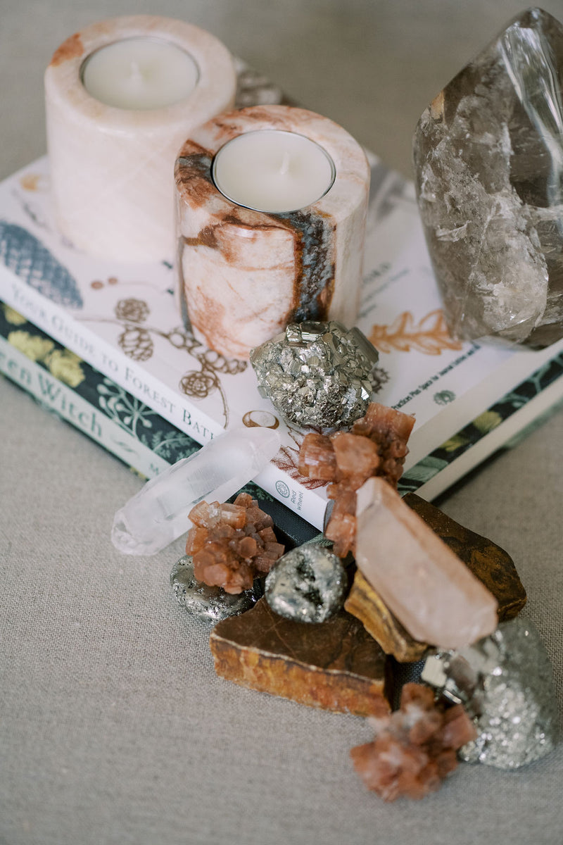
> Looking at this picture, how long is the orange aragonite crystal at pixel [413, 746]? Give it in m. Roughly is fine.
roughly 0.03 m
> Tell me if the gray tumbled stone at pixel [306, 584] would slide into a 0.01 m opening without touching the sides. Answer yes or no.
no
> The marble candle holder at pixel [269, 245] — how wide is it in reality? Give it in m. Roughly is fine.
roughly 0.06 m
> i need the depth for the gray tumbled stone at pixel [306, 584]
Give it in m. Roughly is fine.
roughly 0.38 m
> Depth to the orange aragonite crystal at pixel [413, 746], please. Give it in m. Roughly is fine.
roughly 0.36 m
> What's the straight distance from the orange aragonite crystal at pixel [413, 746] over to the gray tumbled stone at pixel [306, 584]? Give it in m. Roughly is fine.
roughly 0.06 m
